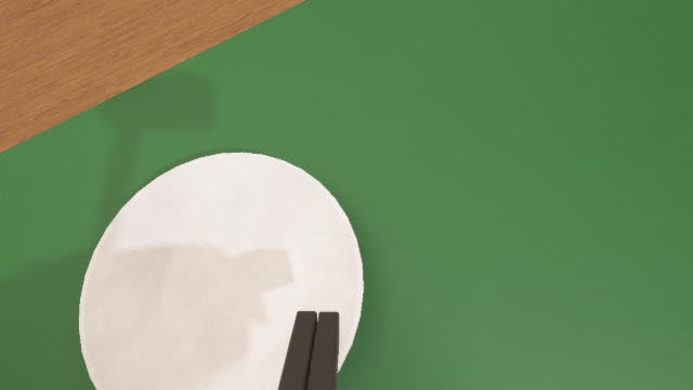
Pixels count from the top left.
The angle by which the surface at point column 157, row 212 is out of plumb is 55°.
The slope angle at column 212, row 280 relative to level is 0°.
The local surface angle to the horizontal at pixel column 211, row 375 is 25°.
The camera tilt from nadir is 19°.
